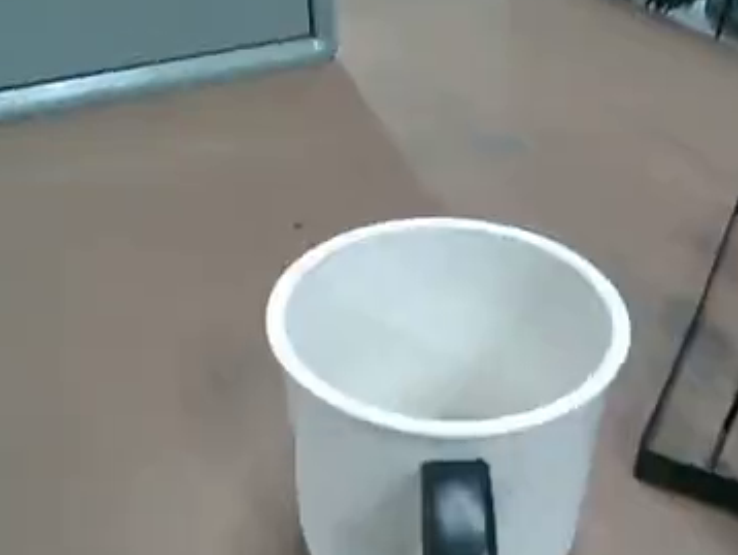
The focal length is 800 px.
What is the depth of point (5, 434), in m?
0.285
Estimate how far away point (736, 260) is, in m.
0.406
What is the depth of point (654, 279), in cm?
38.8
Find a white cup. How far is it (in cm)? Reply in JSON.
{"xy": [450, 351], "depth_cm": 26.9}
